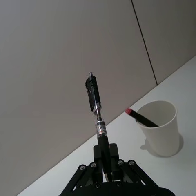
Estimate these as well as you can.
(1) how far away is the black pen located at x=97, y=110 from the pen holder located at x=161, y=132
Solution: Somewhere around 19.3 cm.
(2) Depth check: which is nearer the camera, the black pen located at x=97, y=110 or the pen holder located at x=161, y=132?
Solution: That would be the black pen.
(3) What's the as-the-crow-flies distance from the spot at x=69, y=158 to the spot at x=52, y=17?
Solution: Roughly 41.0 cm.
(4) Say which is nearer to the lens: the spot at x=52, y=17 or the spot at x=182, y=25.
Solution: It looks like the spot at x=52, y=17 is nearer.
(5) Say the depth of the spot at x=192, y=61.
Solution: Approximately 65.7 cm.
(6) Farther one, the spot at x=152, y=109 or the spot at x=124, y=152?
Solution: The spot at x=124, y=152, I'd say.
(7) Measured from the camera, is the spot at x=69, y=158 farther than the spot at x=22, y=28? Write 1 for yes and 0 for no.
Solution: 1
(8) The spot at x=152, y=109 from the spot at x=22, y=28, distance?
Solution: Roughly 36.5 cm.
